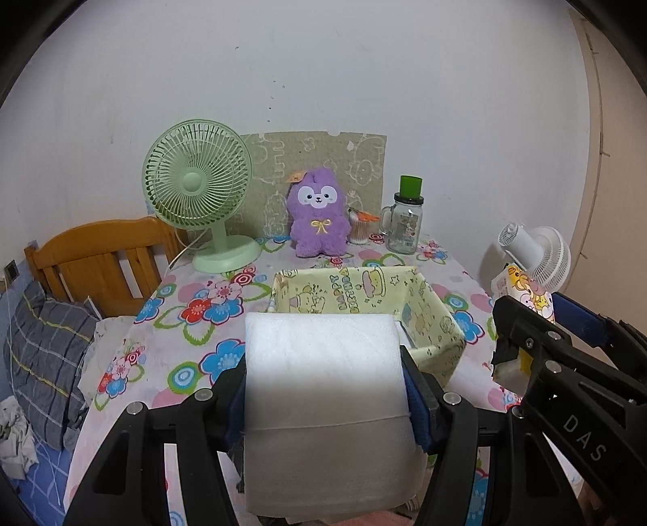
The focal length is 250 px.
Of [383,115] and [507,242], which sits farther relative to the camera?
[507,242]

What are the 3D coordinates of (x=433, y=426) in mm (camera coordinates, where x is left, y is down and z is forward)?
(-34, 46, 65)

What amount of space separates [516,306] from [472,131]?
0.739 meters

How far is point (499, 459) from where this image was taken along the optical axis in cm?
5.0

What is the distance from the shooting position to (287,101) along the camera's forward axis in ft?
1.598

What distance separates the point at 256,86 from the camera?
0.452 m

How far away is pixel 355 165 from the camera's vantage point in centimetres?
59.9

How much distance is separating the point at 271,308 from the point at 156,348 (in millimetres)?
231

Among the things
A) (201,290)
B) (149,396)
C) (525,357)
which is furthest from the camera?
(201,290)

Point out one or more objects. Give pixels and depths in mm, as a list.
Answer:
- paper roll [324, 389]: 85 mm
- yellow box [436, 319]: 265 mm

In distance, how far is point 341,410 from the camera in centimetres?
8.0

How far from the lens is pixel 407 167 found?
2.008ft

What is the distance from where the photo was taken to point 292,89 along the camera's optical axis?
469 mm

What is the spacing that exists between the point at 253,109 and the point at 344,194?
322 millimetres

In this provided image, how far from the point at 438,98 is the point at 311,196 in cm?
47.2

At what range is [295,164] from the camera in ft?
1.904

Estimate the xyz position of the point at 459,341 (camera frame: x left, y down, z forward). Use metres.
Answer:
(-0.129, 0.056, 0.213)

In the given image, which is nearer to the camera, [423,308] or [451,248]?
[423,308]
